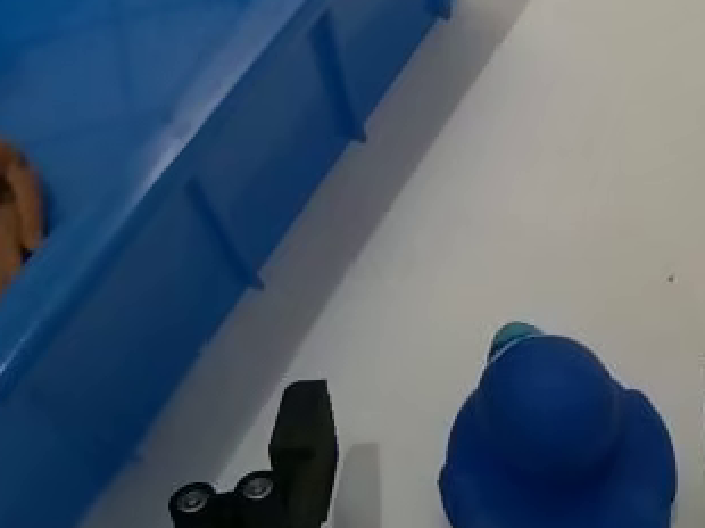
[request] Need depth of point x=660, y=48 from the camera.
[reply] 24.2cm
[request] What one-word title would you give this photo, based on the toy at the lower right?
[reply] Duck
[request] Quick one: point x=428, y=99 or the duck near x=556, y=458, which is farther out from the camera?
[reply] point x=428, y=99
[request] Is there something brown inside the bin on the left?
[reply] Yes, part of a brown object is visible inside the bin.
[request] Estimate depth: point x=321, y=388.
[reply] 17.2cm
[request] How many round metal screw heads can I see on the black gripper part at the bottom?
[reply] There are two round screw heads on it.
